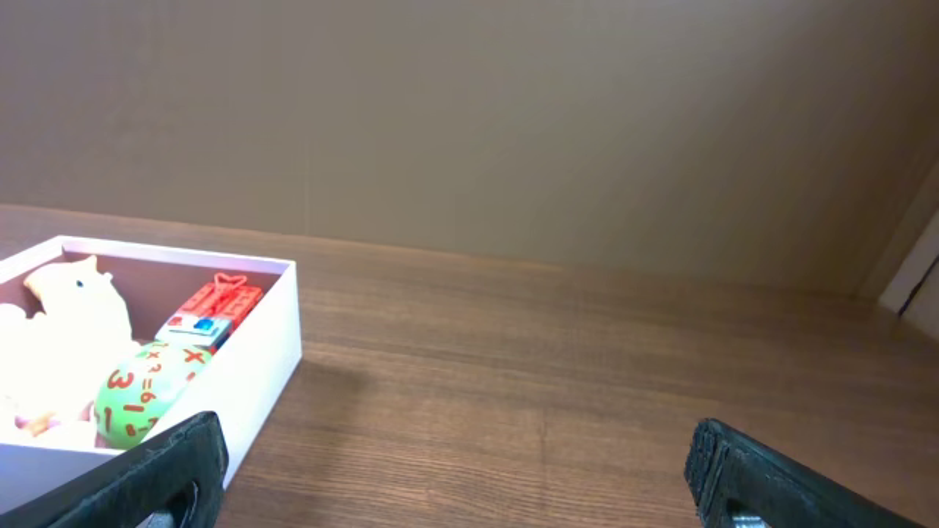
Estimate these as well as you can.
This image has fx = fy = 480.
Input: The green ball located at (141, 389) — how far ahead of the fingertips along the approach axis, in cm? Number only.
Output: 12.1
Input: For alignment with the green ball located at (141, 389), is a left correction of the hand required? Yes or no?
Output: yes
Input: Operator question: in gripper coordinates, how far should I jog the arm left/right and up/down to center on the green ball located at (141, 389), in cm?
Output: left by 16.7, down by 8.9
